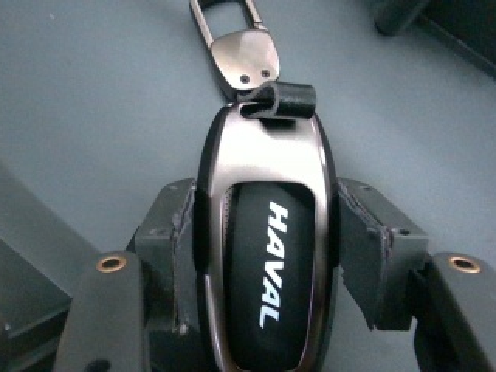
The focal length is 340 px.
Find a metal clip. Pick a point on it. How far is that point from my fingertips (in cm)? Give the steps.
Where the fingertips would meet: pixel (263, 205), depth ≈ 11.2 cm
Metal clip: pixel (242, 50), depth ≈ 11.5 cm
Ahead = object depth - fingertip depth = 11.5 - 11.2 = 0.3 cm
Right of the fingertips ≈ -0.7 cm
Down from the fingertips ≈ -5.3 cm
Straight-line distance = √(ahead² + right² + down²) = √(0.3² + (-0.7)² + (-5.3)²) = 5.4 cm
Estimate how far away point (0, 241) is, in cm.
11.0
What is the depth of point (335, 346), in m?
0.109
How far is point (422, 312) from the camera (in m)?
0.065
